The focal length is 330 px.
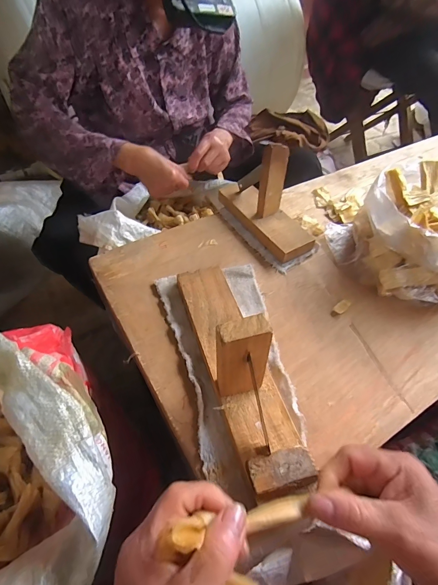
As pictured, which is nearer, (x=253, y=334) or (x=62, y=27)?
(x=253, y=334)

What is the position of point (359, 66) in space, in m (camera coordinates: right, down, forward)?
(0.519, -0.832, 1.228)

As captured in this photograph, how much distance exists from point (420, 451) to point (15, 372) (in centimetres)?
74.5

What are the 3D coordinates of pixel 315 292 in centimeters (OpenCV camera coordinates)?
(13.0, 0.0, 45.1)

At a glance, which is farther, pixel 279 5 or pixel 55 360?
pixel 279 5

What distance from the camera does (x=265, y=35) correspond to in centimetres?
130.5

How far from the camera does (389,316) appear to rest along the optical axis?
1.417 feet

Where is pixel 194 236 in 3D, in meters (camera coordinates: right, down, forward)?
(-0.037, -0.087, 0.511)

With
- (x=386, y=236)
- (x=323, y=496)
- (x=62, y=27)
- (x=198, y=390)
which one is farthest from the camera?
(x=62, y=27)

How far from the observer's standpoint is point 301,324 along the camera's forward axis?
1.349 feet

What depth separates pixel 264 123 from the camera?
1.084 meters

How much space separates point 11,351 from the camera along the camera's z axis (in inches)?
11.21

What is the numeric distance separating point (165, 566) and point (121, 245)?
1.360ft

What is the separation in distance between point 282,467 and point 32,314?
3.059 ft

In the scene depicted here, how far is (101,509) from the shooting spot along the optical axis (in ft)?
0.806

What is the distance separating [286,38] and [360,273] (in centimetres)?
132.1

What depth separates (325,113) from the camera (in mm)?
1473

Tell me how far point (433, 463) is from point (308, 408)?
475 mm

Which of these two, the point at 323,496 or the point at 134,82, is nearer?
the point at 323,496

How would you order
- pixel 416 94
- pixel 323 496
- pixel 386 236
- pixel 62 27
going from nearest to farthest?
pixel 323 496 < pixel 386 236 < pixel 62 27 < pixel 416 94

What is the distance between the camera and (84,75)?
605mm

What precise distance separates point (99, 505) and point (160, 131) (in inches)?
27.41

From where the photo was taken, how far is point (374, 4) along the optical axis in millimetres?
1076
